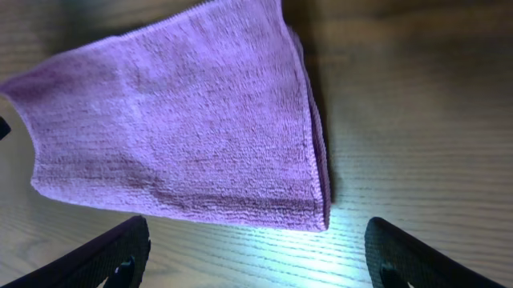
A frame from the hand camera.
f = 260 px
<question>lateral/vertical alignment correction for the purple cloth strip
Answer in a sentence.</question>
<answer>Move 6.7 cm to the left and 0.9 cm up to align with the purple cloth strip.</answer>
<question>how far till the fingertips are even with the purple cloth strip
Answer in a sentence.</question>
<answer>It's 12.2 cm.</answer>
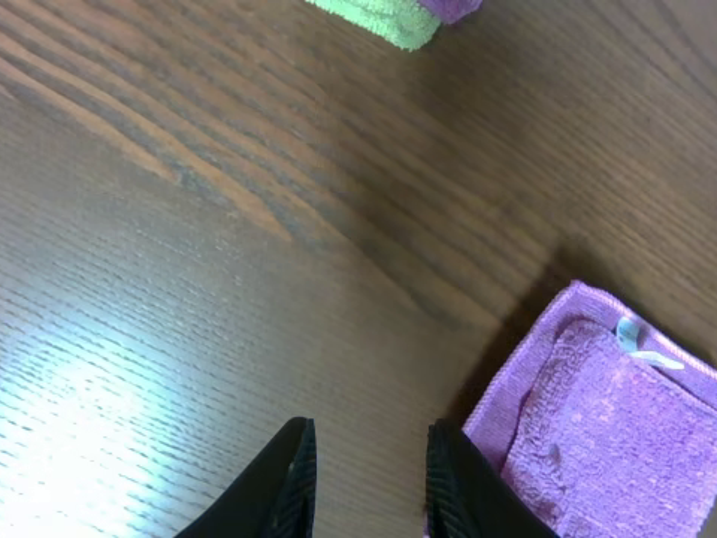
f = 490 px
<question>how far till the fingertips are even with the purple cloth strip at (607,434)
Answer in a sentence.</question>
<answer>It's 12.2 cm.</answer>
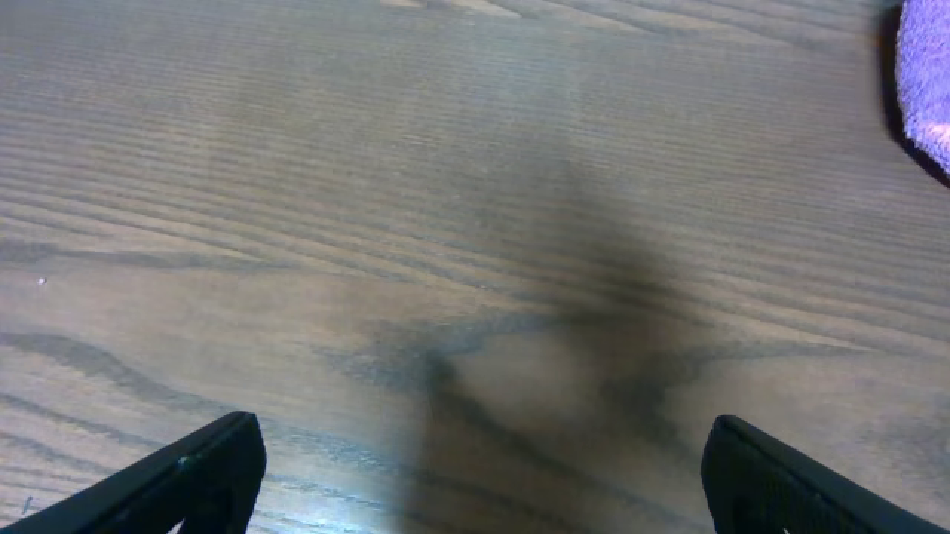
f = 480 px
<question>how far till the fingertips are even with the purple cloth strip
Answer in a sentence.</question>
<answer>It's 19.7 cm.</answer>
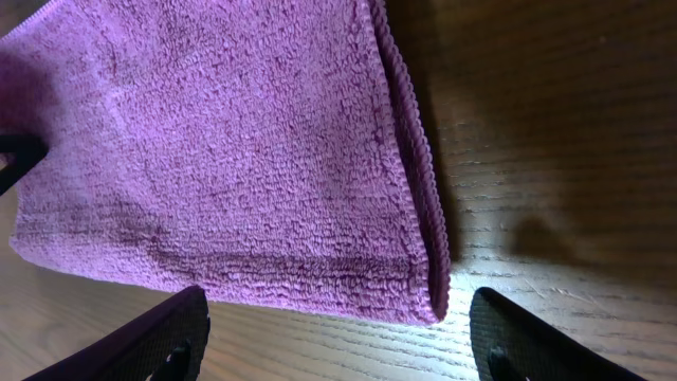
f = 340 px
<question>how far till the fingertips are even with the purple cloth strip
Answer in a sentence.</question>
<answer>It's 6.6 cm.</answer>
